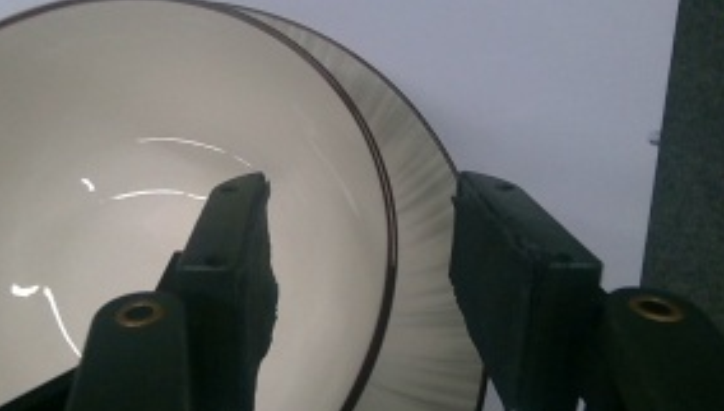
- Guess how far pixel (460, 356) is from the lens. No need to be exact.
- ~0.14 m.
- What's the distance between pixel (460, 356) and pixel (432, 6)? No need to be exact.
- ~0.13 m.
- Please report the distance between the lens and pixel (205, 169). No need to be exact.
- ~0.17 m.
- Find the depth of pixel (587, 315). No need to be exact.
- ~0.07 m.
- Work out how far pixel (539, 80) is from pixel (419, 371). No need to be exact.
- ~0.12 m.
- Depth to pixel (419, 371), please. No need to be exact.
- ~0.14 m.
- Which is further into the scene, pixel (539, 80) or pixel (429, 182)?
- Pixel (539, 80).
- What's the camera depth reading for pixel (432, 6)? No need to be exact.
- ~0.21 m.
